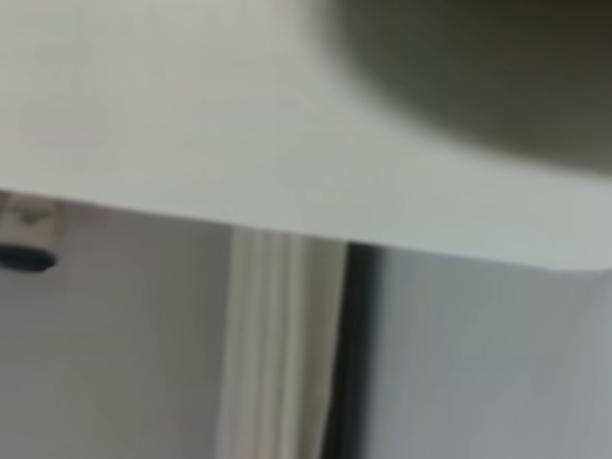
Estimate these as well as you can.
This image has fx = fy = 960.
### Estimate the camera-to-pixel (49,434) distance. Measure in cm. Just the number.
139.8

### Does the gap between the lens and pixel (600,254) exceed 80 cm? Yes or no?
No.

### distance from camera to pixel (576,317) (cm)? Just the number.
72.4

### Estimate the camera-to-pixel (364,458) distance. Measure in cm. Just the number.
115.1

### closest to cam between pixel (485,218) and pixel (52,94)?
pixel (52,94)

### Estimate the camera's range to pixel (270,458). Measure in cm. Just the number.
122.9

